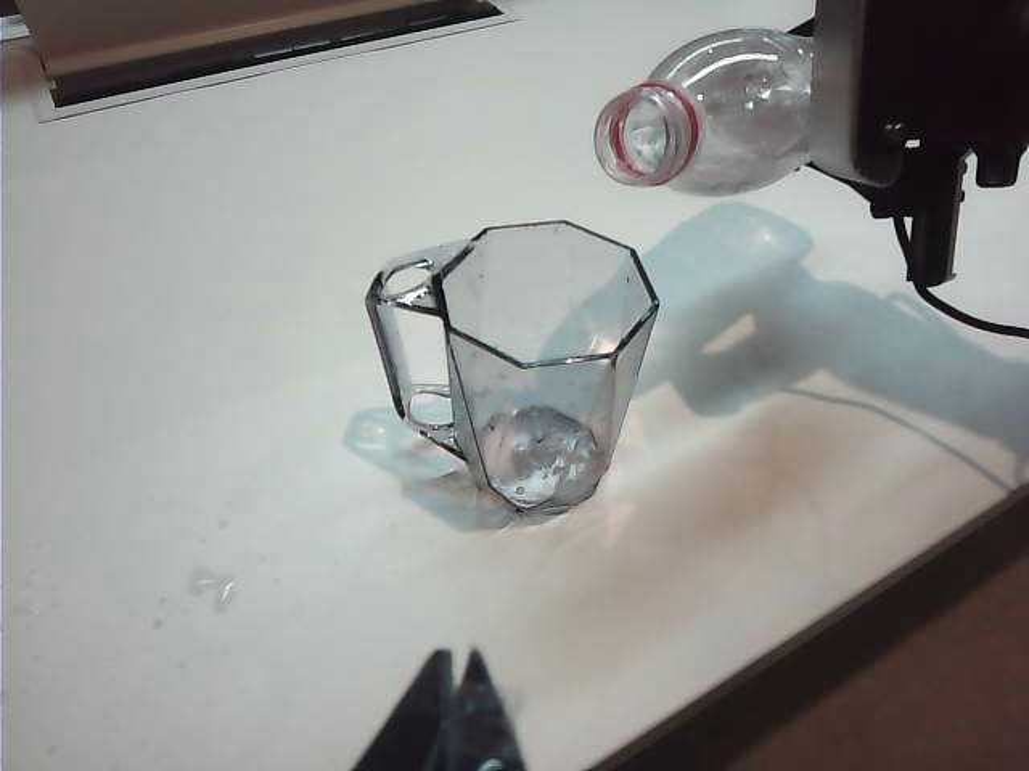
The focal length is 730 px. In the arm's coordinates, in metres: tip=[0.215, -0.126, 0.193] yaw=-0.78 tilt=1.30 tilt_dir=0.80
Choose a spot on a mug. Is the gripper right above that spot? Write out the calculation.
Mug: at (537, 363)
Going straight down, the gripper lands: below the picture
Offset right in the picture ≈ 0.010 m
Offset up in the picture ≈ 0.138 m
Picture right, in the arm's axes = (cos(yaw), sin(yaw)) = (cos(-0.78), sin(-0.78)) = (0.711, -0.703)
Picture up, in the arm's axes = (-sin(yaw), cos(yaw)) = (0.703, 0.711)
Move = offset right · picture right + offset up · picture up = 0.010 · (0.711, -0.703) + 0.138 · (0.703, 0.711) = (0.104, 0.091) m
New position = tip + move = (0.215, -0.126) + (0.104, 0.091) = (0.319, -0.035) m
Distance to move = √(0.104² + 0.091²) = 0.138 m
Lined up (within 0.02 m)? 0.138 ≥ 0.02, so no
